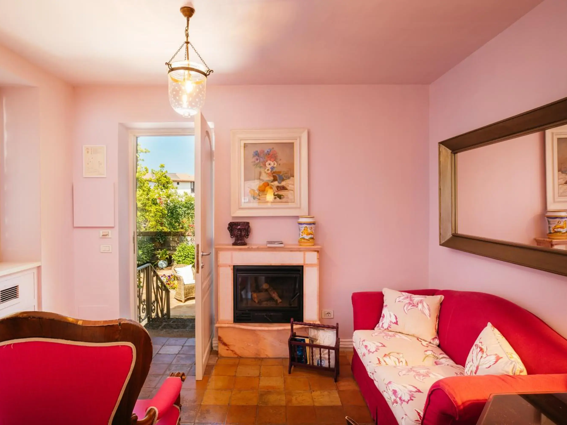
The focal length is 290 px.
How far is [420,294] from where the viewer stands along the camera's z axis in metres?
2.61

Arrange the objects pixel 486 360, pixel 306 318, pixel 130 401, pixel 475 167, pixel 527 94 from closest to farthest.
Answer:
pixel 130 401 → pixel 486 360 → pixel 527 94 → pixel 475 167 → pixel 306 318

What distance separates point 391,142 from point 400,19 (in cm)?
129

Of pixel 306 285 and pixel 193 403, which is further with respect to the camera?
pixel 306 285

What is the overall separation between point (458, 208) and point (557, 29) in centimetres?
134

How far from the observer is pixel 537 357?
1.63 metres

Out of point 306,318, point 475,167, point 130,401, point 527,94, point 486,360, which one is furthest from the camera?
point 306,318

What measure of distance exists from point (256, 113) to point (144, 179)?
1.53 metres

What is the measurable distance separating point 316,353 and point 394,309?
786 millimetres

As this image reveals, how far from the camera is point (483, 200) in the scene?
2.29m

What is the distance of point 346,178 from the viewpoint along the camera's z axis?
3114mm

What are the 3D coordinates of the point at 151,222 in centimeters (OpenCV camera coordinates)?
(-158, 12, 344)

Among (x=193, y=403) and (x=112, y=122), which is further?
(x=112, y=122)

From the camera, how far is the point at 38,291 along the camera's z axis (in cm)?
259

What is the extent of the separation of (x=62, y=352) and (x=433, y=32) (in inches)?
111

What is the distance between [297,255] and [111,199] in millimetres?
2028

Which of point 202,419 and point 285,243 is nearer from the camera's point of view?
point 202,419

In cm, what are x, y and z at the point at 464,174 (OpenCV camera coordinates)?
(153, -32, 253)

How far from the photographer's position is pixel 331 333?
2683 millimetres

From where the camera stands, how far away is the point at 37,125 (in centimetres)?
259

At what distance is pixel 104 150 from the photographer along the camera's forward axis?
9.93 feet

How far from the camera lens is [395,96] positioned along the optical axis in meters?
3.11

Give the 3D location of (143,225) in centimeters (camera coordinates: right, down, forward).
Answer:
(-167, 15, 342)
